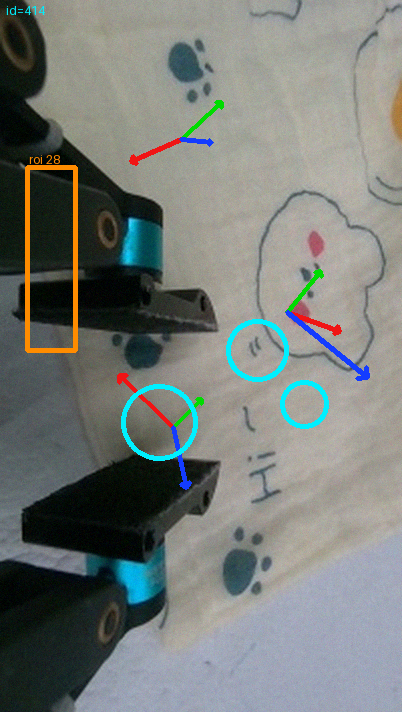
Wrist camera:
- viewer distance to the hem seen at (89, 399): 104 mm
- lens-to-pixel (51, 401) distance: 100 mm
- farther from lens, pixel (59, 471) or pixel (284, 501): Pixel (284, 501)
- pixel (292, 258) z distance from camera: 135 mm
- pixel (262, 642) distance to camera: 123 mm
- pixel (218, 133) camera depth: 125 mm
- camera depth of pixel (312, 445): 135 mm
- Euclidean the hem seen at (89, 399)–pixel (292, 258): 75 mm
